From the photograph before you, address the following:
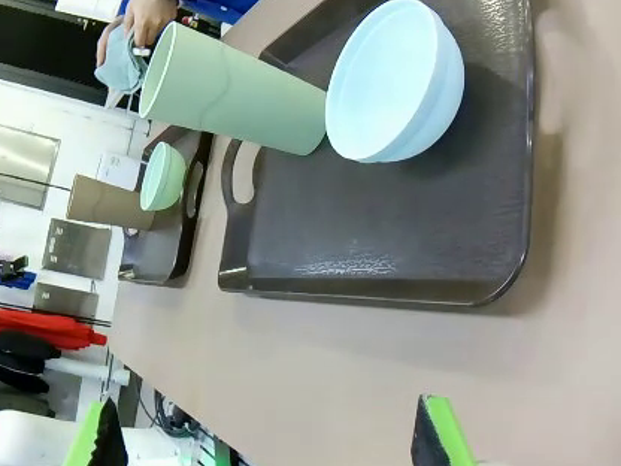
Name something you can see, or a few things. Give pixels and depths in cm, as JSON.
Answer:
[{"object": "sage green cup", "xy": [229, 93], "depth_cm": 43.0}, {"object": "light blue bowl", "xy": [394, 78], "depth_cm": 32.5}]

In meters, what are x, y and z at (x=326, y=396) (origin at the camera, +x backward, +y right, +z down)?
(-0.409, 0.013, 0.127)

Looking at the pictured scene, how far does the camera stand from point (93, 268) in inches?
170.25

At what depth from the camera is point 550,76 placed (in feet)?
0.94

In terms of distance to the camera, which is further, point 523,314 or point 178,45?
point 178,45

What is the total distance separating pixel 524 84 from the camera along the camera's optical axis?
29.9 centimetres

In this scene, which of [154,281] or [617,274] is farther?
[154,281]

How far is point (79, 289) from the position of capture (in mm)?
4247

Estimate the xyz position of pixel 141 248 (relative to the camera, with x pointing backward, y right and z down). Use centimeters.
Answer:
(-101.3, -32.7, 2.9)

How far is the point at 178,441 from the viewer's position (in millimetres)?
977

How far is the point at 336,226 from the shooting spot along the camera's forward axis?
0.44 meters

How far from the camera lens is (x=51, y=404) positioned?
4.05 metres

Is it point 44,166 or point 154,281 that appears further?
point 44,166

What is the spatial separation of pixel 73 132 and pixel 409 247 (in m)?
4.48

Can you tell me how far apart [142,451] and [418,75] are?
0.90m

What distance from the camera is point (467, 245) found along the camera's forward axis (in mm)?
316

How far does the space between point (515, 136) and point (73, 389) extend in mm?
4601

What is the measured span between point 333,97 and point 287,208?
0.17m
